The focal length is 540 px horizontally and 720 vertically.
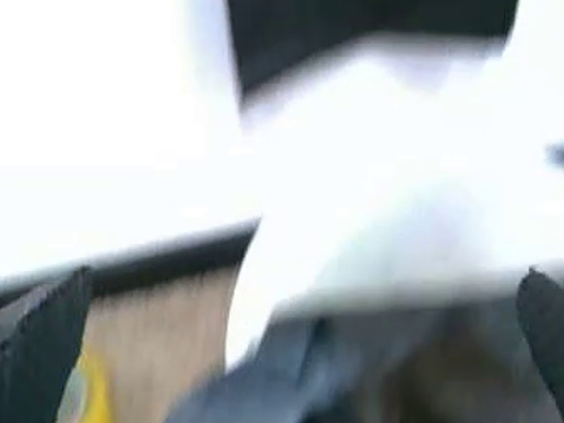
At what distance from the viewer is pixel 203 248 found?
657 mm

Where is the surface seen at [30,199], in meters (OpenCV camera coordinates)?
(-0.267, -0.009, 0.568)

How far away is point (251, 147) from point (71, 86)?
7.70 inches

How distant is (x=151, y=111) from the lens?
56.3cm

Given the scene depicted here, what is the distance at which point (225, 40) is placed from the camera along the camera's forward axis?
21.72 inches

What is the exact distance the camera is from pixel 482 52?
641 mm

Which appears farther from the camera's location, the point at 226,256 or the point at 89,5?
the point at 226,256

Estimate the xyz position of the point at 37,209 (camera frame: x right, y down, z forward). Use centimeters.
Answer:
(-26.3, -0.1, 57.5)

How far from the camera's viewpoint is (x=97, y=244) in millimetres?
614

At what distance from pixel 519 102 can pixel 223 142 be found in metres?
0.37

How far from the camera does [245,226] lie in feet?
2.17

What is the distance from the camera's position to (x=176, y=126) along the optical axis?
577mm

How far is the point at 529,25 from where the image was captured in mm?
644

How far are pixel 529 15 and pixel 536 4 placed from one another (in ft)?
0.04

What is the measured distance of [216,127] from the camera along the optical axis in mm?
592

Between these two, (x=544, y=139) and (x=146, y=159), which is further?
(x=544, y=139)

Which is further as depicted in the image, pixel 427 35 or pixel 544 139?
pixel 544 139

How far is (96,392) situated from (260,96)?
0.907 feet

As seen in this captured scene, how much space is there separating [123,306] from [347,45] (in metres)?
0.34

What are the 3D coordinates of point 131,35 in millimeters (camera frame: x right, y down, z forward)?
(-143, -124, 524)

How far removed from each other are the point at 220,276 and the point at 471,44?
1.126 ft
